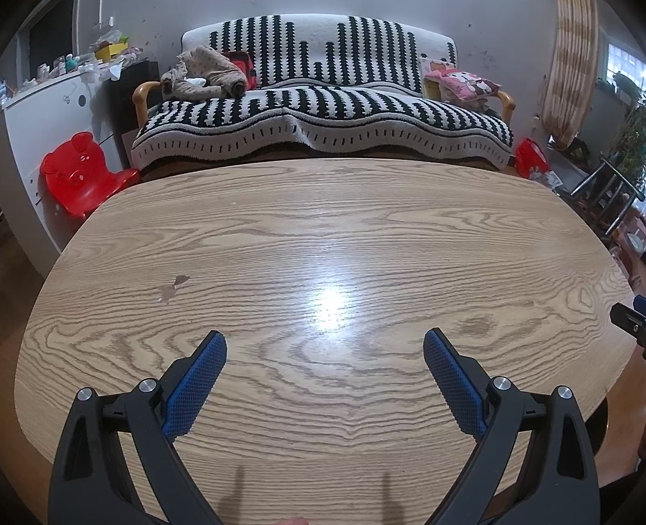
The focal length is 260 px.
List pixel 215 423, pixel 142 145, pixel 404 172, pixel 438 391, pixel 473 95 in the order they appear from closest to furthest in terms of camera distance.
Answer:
1. pixel 215 423
2. pixel 438 391
3. pixel 404 172
4. pixel 142 145
5. pixel 473 95

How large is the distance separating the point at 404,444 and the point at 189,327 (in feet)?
0.691

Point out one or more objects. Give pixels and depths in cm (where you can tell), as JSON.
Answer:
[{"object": "brown garment", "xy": [205, 75], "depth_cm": 83.3}, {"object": "oval wooden table", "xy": [321, 249], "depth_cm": 28.8}, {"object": "sofa", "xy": [321, 104], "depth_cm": 77.0}, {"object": "white cabinet", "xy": [43, 116]}, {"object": "pink cushion", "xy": [467, 85], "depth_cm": 86.0}]

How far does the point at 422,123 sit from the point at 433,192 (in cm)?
59.8

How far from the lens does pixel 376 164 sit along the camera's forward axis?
0.453 meters

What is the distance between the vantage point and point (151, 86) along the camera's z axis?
2.230 ft

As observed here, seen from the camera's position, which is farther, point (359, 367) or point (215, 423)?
point (359, 367)

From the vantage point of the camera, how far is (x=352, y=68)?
1042 millimetres

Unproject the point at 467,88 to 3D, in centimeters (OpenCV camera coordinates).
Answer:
(68.6, -82.8, 86.0)

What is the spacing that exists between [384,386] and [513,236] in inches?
12.72

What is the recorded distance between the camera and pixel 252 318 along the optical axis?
8.80 inches

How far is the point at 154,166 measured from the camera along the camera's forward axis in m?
0.771

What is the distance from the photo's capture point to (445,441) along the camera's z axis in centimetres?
14.6

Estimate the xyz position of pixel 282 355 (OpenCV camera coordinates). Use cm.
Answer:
(-3.3, 7.7, 20.1)

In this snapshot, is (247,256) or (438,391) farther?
(247,256)

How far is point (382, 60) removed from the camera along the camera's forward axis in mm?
1035

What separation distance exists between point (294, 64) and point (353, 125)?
62.0cm

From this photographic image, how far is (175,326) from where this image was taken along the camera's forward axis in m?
0.211
